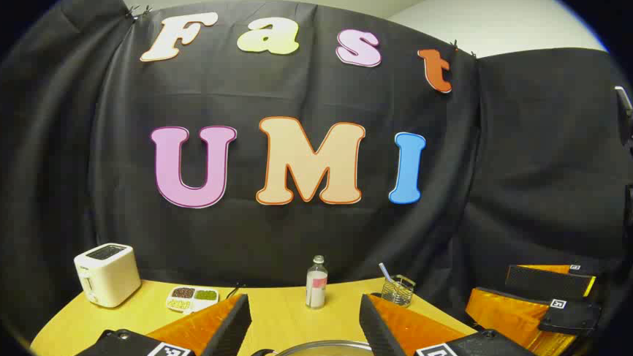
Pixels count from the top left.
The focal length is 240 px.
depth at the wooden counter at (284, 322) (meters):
0.48
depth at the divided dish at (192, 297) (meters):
0.53
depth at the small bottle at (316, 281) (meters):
0.57
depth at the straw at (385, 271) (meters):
0.62
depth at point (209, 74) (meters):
0.69
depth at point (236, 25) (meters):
0.71
